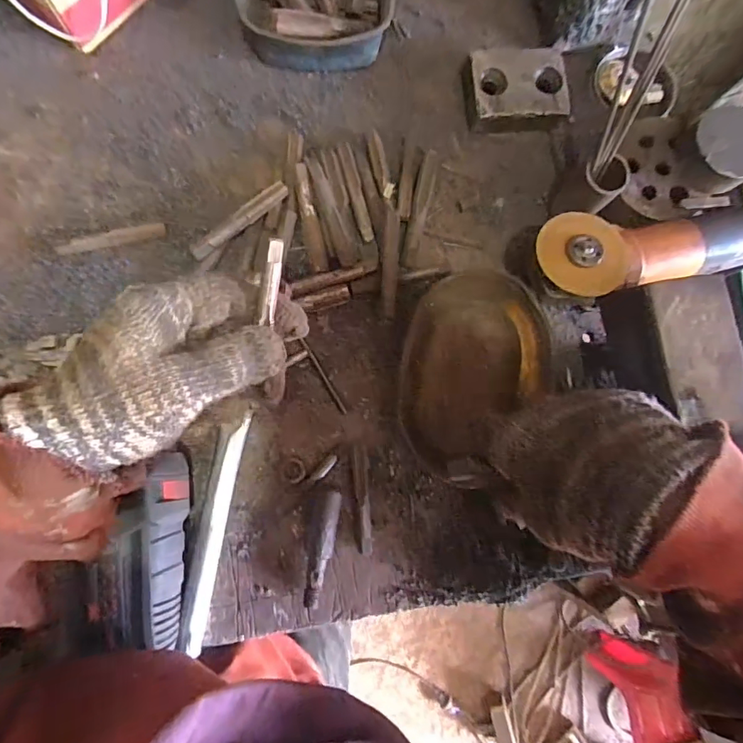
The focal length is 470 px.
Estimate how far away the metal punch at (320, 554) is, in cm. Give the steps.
Edges: (329, 485), (306, 608)
Real span ≈ 11.6 cm
Span in pixels = √((329 - 306)² + (608 - 485)²) = 125 px
Depth = focal length · real span / span in pixels = 470 · 11.6 / 125 = 43.6 cm
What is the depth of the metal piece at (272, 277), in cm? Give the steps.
Edges: (277, 238), (264, 325)
Real span ≈ 5.0 cm
Span in pixels = √((277 - 264)² + (325 - 238)²) = 88 px
Depth = focal length · real span / span in pixels = 470 · 5.0 / 88 = 26.7 cm
